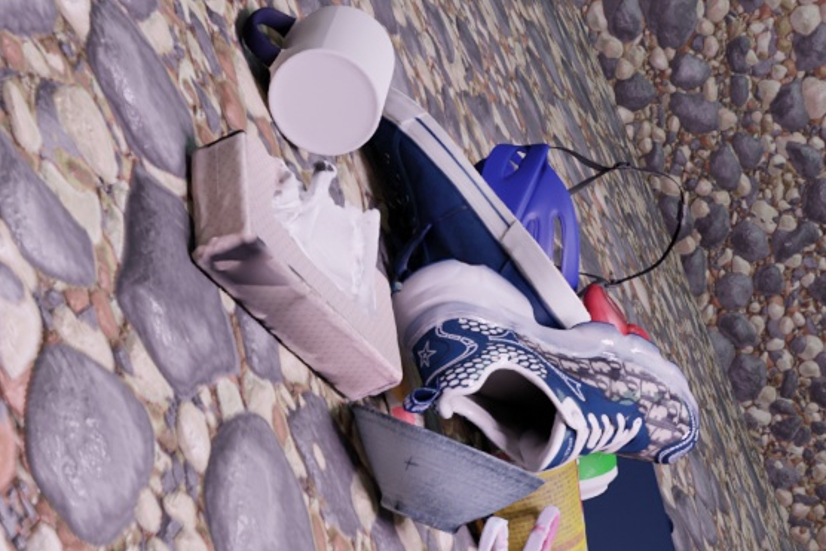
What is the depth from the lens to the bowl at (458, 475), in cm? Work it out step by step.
Edge pixels: (350, 408), (540, 486)
Actual size parallel to the image plane ≈ 13.5 cm
Size in pixels = √((540 - 350)² + (486 - 408)²) = 205 px
Focal length ≈ 1360 px
Distance = focal length · actual size / size in pixels = 1360 · 13.5 / 205 = 89.6 cm
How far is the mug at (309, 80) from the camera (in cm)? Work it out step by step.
Edge pixels: (245, 44), (393, 44)
Actual size parallel to the image plane ≈ 10.7 cm
Size in pixels = 393 - 245 = 148 px
Distance = focal length · actual size / size in pixels = 1360 · 10.7 / 148 = 98.3 cm
